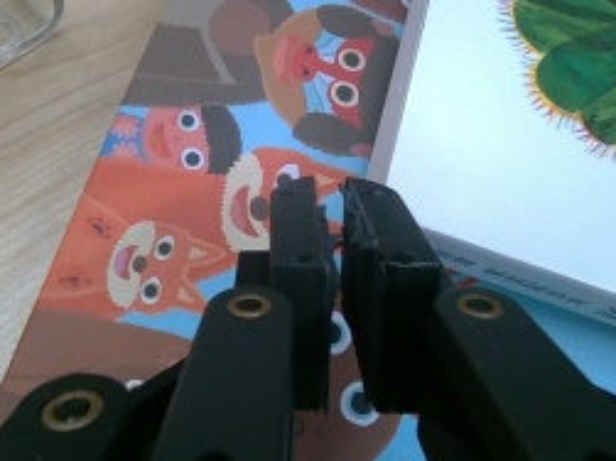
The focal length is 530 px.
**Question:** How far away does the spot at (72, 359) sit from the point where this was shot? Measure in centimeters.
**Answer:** It's about 10.3 cm away.

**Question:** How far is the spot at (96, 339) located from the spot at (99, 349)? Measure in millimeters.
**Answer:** Roughly 2 mm.

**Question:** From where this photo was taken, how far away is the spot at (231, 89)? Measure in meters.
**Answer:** I'd estimate 0.128 m.

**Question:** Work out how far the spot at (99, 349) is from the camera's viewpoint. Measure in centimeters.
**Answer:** About 10.5 cm from the camera.

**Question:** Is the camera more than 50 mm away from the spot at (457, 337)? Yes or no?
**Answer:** yes

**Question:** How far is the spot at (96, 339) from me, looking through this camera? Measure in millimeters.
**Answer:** Roughly 105 mm.

